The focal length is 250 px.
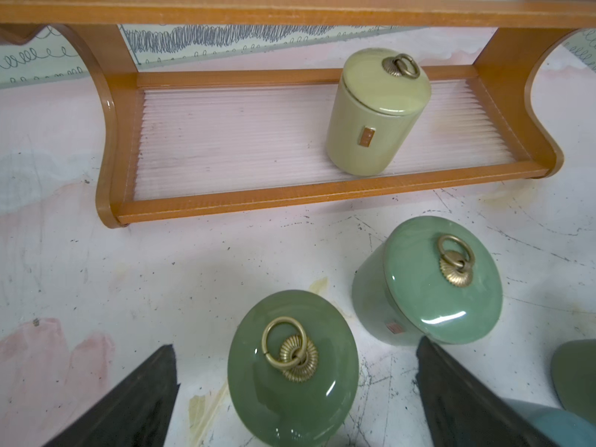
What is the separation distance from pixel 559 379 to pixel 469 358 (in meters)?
0.07

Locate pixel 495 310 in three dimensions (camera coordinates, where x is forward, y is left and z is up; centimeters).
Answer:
(15.6, -12.2, -5.0)

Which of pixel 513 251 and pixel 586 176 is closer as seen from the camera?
pixel 513 251

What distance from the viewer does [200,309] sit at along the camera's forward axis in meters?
0.22

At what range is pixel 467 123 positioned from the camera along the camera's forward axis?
350 millimetres

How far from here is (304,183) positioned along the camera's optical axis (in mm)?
278

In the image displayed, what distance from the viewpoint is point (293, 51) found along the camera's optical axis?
390 millimetres

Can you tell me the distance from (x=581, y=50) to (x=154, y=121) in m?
0.82

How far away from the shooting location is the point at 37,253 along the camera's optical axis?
0.23 m

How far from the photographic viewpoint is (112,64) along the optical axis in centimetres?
23.6

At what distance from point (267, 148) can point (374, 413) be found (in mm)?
259

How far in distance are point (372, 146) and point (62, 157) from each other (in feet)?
1.06

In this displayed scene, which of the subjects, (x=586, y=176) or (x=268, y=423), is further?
(x=586, y=176)

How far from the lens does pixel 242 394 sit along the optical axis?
13.2 centimetres

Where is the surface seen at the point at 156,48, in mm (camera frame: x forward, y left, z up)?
(347, 199, 231)

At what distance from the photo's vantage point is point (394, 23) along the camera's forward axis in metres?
0.16

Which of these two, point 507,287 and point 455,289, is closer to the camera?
point 455,289
